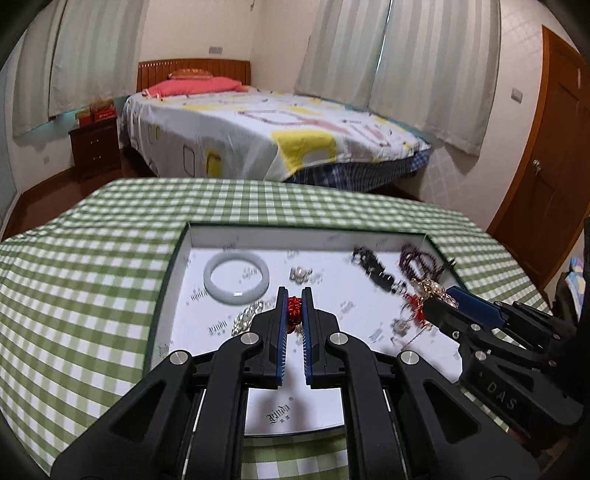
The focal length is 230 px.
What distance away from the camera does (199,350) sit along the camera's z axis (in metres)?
0.16

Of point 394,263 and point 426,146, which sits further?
point 426,146

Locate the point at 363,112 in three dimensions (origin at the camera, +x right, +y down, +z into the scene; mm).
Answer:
(542, -1006, 1574)

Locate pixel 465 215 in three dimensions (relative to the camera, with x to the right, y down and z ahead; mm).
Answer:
(1301, -178, 1387)

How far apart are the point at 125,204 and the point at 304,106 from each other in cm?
109.0

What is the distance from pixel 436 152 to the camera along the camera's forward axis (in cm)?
137.1

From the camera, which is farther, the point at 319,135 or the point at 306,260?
the point at 319,135

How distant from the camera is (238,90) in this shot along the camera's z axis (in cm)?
178.9

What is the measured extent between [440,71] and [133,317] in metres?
1.89

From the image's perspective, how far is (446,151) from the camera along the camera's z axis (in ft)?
4.32

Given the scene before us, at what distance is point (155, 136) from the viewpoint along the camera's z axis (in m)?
0.92

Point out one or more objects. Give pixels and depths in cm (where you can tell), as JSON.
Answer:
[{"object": "red knotted charm", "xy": [294, 308]}, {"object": "shallow white tray", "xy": [192, 236], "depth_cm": 25.0}, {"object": "brooch", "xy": [428, 286], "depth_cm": 14.7}, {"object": "bed", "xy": [258, 129], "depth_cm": 48.5}, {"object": "white jade bangle", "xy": [236, 273]}]

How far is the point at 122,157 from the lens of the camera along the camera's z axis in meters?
1.64

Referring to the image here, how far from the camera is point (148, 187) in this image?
0.39 meters

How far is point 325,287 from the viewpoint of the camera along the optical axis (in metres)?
0.24

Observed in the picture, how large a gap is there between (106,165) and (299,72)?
203.7cm

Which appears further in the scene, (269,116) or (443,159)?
(443,159)

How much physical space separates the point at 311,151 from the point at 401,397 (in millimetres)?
554
